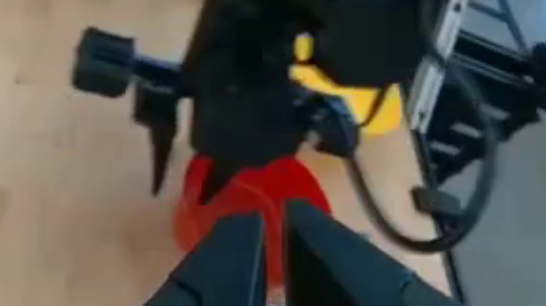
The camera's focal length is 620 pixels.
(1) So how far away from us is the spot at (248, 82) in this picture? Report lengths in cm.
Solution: Around 31.9 centimeters
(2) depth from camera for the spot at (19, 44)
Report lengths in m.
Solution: Around 0.459 meters
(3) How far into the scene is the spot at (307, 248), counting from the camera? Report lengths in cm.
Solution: Around 8.7 centimeters
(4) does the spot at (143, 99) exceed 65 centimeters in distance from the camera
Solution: No
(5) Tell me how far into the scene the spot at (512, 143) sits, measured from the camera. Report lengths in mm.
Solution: Around 2441 millimeters
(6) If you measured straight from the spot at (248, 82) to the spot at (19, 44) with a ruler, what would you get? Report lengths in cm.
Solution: Around 23.7 centimeters
